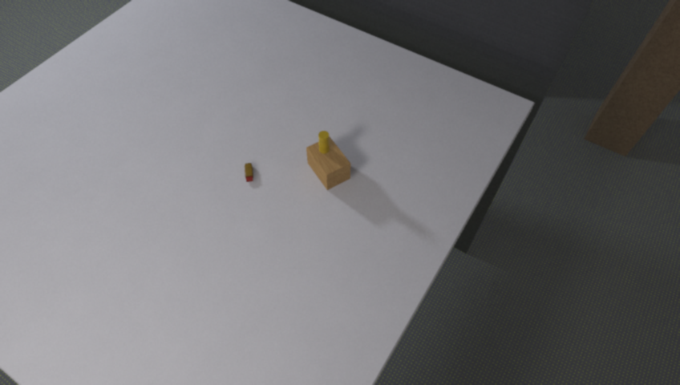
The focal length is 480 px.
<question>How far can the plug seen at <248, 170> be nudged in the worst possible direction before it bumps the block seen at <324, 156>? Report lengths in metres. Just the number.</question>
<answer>0.100</answer>
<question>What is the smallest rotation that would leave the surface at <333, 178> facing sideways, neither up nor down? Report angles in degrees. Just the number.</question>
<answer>0</answer>
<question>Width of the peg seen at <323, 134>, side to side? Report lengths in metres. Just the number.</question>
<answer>0.018</answer>
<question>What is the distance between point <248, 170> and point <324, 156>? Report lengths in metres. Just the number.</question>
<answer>0.142</answer>
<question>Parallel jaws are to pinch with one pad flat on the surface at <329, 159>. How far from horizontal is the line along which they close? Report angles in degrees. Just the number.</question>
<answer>90</answer>
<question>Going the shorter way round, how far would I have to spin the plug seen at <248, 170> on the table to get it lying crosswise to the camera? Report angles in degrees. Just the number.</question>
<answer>80</answer>
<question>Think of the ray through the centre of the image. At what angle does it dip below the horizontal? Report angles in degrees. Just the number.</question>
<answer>57</answer>
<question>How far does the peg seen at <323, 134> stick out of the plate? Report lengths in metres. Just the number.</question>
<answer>0.041</answer>
